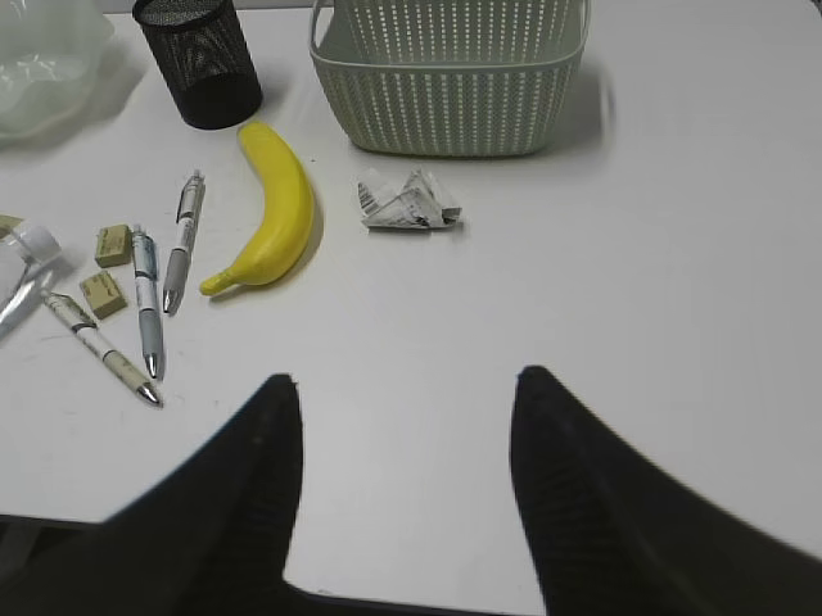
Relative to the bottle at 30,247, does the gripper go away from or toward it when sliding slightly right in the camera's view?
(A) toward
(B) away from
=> (B) away from
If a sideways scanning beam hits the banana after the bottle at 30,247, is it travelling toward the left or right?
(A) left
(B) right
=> (B) right
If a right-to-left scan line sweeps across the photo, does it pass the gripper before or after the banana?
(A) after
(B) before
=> (B) before
